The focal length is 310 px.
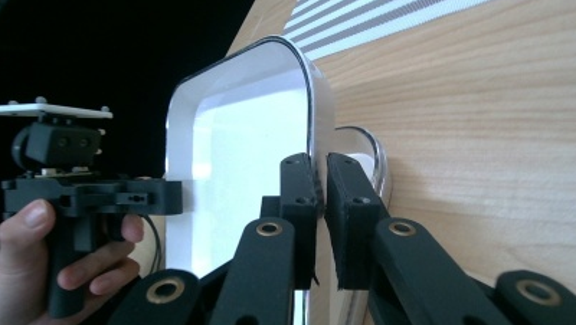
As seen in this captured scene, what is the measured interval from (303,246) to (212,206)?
138mm

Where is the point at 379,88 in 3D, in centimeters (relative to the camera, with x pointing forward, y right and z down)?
(20.8, 6.1, -5.0)

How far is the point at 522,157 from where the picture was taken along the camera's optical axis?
0.413 feet

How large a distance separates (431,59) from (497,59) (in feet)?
0.127

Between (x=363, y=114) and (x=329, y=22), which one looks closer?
(x=363, y=114)

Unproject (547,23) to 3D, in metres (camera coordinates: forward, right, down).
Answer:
(0.143, 0.121, -0.065)

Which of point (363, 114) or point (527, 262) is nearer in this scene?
point (527, 262)

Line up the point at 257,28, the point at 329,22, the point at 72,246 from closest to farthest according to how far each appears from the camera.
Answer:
the point at 72,246, the point at 329,22, the point at 257,28

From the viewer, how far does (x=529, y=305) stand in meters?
0.049

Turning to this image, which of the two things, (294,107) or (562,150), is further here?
(294,107)

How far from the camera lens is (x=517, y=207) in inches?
4.71

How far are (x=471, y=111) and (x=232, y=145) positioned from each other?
0.132 metres

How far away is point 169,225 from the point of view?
0.220 m

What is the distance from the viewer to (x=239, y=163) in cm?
18.6

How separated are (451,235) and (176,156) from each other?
0.175 meters

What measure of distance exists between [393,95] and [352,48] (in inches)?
3.14

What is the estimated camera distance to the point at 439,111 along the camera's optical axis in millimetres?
165

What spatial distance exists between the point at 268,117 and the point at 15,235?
17.6 centimetres

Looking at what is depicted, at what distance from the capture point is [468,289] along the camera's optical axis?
0.164ft

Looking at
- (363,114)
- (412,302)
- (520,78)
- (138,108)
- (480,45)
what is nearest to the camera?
(412,302)

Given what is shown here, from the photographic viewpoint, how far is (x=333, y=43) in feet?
0.915

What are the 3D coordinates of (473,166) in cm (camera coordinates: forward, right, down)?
(13.9, 8.3, 0.2)

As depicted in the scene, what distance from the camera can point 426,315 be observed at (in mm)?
46
